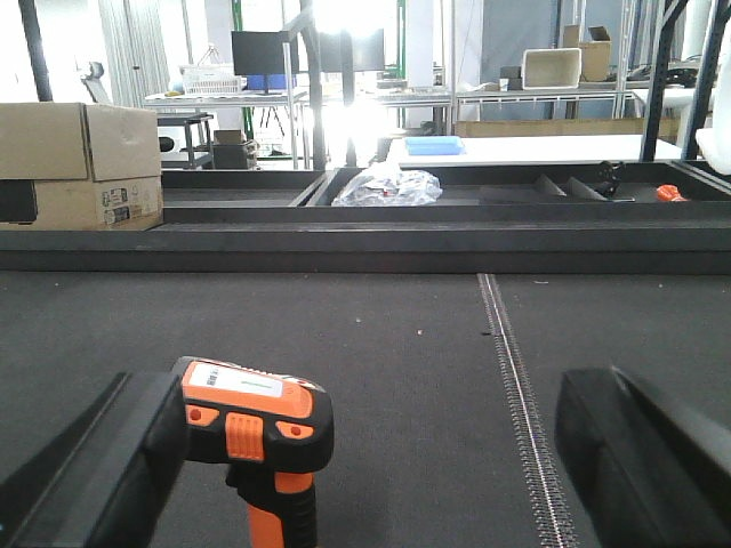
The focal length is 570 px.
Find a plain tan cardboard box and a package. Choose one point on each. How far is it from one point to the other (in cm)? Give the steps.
Plain tan cardboard box: pixel (87, 156), depth ≈ 98.5 cm
Package: pixel (379, 185), depth ≈ 166.7 cm
Difference across the image ≈ 52.4 cm
Depth difference = 166.7 − 98.5 = 68.2 cm
Total distance = √(difference across the image² + depth difference²) = √(52.4² + 68.2²) = 86.0 cm
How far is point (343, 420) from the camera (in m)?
0.591
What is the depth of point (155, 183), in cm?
123.3
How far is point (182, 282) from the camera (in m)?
0.967
